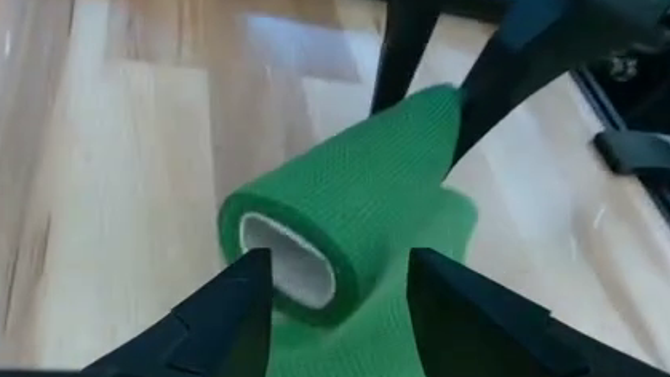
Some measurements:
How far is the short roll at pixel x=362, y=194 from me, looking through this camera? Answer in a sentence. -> Measured from the camera, the short roll at pixel x=362, y=194 is 5.1in away.
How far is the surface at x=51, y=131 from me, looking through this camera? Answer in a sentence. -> Measured from the camera, the surface at x=51, y=131 is 7.0in away.
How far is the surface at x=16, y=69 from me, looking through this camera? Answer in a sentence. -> Measured from the camera, the surface at x=16, y=69 is 7.3in away.
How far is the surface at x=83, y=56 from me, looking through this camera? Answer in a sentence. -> Measured from the camera, the surface at x=83, y=56 is 8.0in away.
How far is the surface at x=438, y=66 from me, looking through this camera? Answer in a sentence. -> Measured from the camera, the surface at x=438, y=66 is 11.7in away.
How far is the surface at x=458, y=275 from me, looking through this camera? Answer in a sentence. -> Measured from the camera, the surface at x=458, y=275 is 3.5in away.
